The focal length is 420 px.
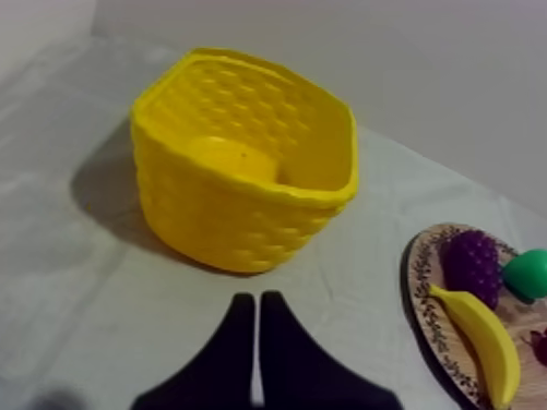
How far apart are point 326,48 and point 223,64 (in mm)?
242

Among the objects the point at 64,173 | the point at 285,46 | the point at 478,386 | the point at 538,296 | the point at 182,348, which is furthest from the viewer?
the point at 285,46

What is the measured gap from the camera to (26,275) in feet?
0.980

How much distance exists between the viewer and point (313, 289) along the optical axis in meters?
0.390

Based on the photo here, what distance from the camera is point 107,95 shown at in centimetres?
53.6

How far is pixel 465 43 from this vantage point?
58.8cm

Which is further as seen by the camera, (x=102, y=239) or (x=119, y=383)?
(x=102, y=239)

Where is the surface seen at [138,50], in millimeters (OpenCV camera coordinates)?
(-228, -264, 660)

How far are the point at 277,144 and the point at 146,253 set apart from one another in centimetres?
23.7

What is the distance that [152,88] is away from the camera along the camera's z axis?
356 mm

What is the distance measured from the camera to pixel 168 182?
12.24 inches

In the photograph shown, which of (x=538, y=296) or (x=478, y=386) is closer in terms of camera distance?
(x=478, y=386)

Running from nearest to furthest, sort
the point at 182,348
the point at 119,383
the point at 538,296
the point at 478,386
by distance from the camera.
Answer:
the point at 119,383 → the point at 182,348 → the point at 478,386 → the point at 538,296

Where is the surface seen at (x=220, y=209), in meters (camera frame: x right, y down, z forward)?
(-0.040, 0.004, 0.314)

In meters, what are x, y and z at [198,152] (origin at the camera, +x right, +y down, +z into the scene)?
(-0.089, -0.063, 0.496)

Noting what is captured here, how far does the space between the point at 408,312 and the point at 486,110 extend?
0.427 m

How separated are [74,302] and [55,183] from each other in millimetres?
146

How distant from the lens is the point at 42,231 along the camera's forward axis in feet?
1.104

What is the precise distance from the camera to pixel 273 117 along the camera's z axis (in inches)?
20.34

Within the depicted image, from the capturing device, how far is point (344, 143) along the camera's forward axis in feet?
1.335

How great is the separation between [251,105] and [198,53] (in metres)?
0.100

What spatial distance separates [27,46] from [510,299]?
75.1 cm

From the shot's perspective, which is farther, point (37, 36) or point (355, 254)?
point (37, 36)
